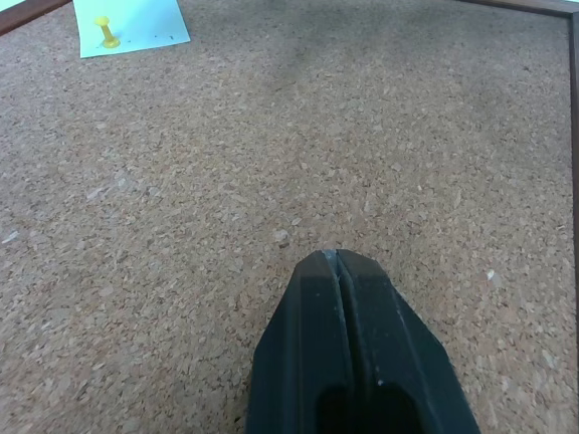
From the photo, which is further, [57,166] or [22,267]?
[57,166]

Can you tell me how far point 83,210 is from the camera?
4.74 inches

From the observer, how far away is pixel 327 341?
67 mm

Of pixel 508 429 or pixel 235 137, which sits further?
pixel 235 137

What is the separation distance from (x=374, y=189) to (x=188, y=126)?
2.85 inches

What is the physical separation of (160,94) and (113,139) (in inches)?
1.20

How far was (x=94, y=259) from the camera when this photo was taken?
0.355 ft

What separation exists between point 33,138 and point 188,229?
76 millimetres

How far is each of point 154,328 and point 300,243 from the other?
44 mm

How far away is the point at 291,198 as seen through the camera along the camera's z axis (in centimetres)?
12.3

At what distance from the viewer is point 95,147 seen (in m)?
0.140

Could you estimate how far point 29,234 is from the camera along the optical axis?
4.50 inches

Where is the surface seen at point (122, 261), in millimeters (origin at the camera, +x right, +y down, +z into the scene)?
(-45, 12, 108)

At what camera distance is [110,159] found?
136 mm

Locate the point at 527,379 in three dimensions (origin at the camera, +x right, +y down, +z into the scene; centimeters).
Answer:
(5.3, 3.6, 8.5)

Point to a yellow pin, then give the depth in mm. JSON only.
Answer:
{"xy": [106, 30], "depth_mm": 191}

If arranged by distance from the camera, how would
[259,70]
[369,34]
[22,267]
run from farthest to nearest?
[369,34] > [259,70] > [22,267]

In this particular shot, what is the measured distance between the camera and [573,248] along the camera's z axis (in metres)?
0.109
